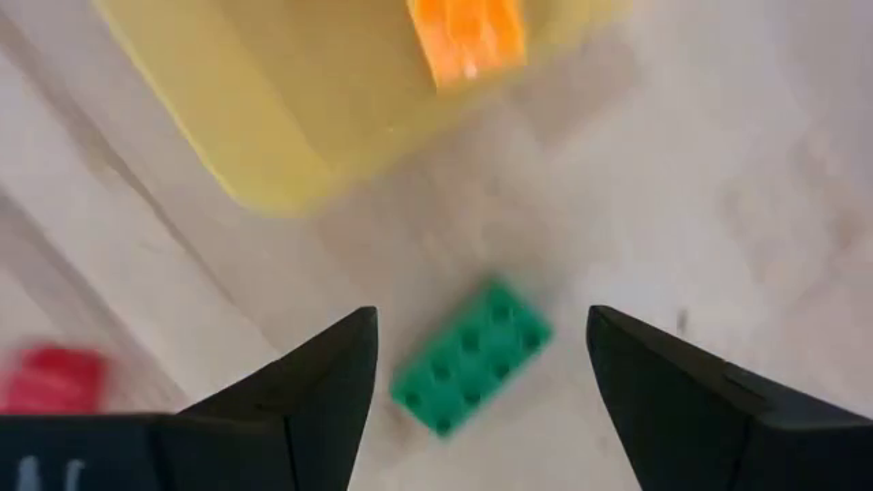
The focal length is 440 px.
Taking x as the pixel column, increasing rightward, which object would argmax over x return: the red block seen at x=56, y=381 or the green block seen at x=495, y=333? The green block.
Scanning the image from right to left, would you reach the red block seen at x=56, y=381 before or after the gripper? After.
